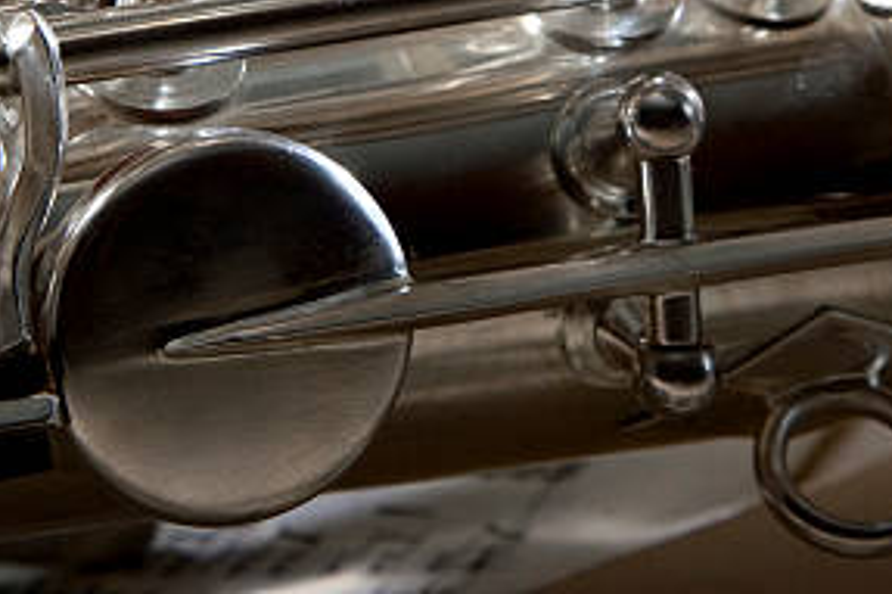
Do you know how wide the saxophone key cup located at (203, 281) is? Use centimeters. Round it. 3
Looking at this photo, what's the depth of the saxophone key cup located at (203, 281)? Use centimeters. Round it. 33
